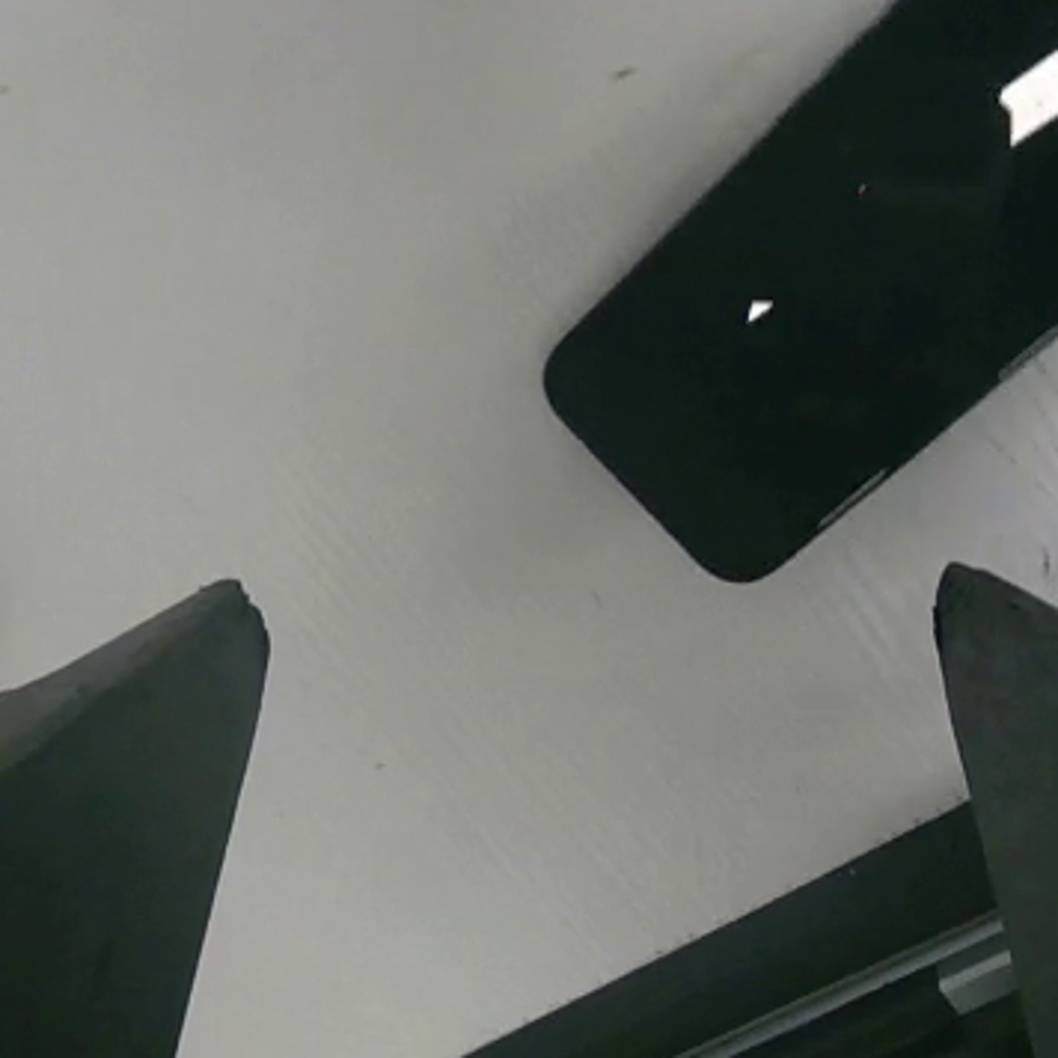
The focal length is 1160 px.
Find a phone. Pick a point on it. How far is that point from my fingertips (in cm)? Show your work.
Where the fingertips would meet: pixel (599, 593), depth ≈ 14.9 cm
Phone: pixel (1038, 114), depth ≈ 22.0 cm
Ahead = object depth − fingertip depth = 22.0 − 14.9 = 7.1 cm
Right of the fingertips ≈ 8.3 cm
Down from the fingertips ≈ -8.3 cm
Total distance = √(ahead² + right² + down²) = √(7.1² + 8.3² + (-8.3)²) = 13.7 cm
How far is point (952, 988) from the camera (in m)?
0.284
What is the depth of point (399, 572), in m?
0.285
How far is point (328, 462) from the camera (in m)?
0.281
